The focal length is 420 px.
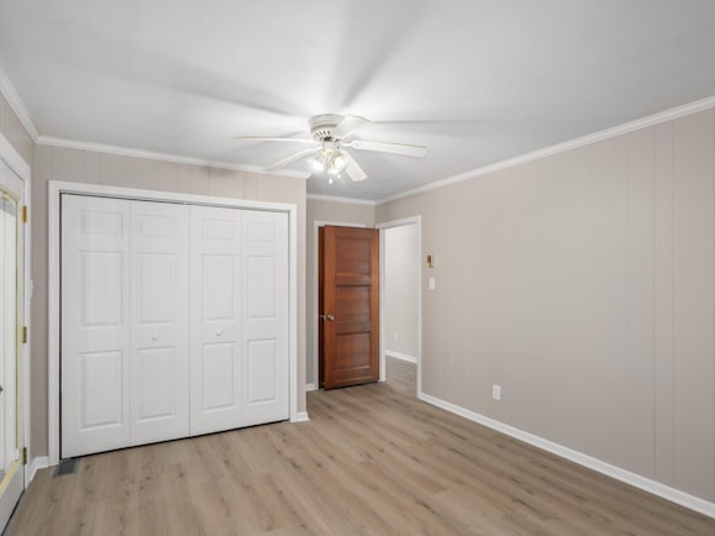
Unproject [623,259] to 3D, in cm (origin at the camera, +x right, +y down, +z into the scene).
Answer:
(187, -5, 298)

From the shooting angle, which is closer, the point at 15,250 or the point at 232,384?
the point at 15,250

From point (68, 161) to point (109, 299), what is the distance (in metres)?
1.11

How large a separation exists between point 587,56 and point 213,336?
338cm

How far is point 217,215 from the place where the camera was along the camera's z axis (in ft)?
12.5

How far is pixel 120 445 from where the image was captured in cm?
337

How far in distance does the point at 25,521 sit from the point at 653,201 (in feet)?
14.3

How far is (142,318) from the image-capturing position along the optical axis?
3.49 metres

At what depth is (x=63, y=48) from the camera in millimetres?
1947

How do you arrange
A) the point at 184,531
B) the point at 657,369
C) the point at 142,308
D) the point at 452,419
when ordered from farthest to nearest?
the point at 452,419, the point at 142,308, the point at 657,369, the point at 184,531

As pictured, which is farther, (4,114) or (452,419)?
(452,419)

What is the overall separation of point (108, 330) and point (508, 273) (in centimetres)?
345

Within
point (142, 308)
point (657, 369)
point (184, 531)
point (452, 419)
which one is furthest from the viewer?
point (452, 419)

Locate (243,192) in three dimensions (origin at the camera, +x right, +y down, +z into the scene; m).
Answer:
(-1.06, -0.70, 3.91)

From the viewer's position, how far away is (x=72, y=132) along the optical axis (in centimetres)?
305

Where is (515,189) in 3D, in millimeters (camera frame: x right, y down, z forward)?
(1405, -695, 3765)

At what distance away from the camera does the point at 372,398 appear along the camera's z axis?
4884mm

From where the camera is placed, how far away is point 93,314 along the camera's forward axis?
3.32m

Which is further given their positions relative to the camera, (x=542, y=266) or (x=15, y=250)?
(x=542, y=266)

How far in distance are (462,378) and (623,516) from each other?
1.93 m

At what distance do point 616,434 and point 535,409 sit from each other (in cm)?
67

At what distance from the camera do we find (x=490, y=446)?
11.5ft

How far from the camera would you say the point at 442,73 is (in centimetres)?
218
